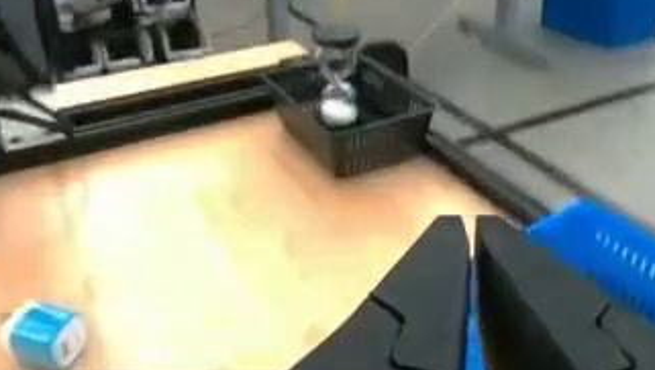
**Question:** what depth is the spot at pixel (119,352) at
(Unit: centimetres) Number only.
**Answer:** 42.2

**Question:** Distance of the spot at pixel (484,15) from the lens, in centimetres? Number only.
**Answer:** 358.6

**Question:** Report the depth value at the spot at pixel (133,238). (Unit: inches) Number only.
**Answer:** 20.5

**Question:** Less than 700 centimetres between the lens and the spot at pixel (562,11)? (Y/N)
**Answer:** Y

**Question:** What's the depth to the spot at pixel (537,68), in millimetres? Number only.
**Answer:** 2951

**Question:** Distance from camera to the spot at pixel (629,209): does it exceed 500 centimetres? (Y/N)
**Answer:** N

